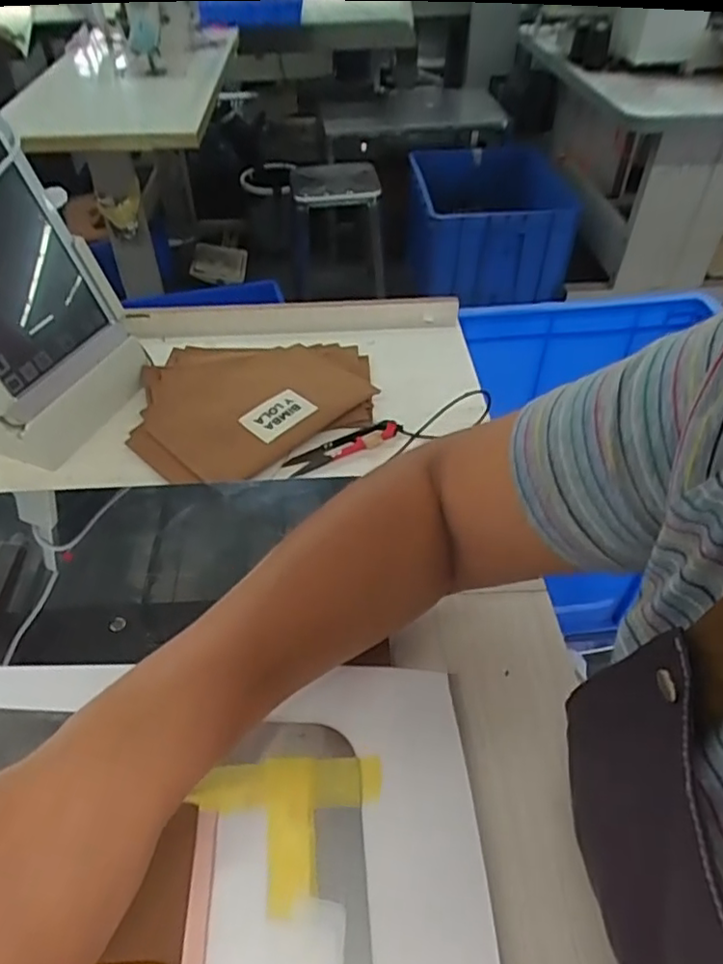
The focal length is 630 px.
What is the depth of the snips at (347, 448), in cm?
54.0
